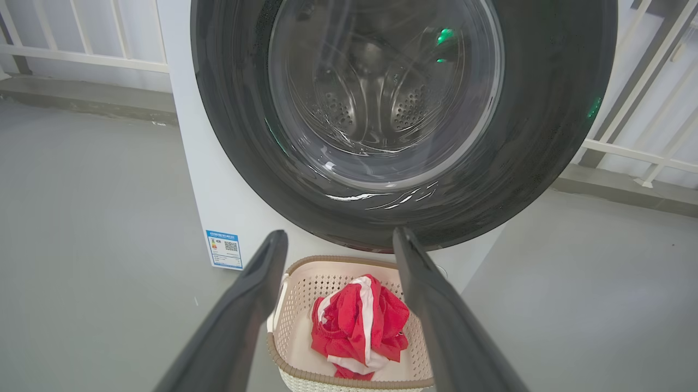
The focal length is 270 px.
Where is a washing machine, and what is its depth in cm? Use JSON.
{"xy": [384, 115], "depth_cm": 43.7}
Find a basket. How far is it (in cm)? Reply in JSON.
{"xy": [320, 274], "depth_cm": 55.8}
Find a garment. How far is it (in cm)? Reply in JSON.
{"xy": [360, 314], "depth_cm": 44.4}
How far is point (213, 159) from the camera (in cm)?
45.8
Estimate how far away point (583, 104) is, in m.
0.270
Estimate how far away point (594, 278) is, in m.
0.843
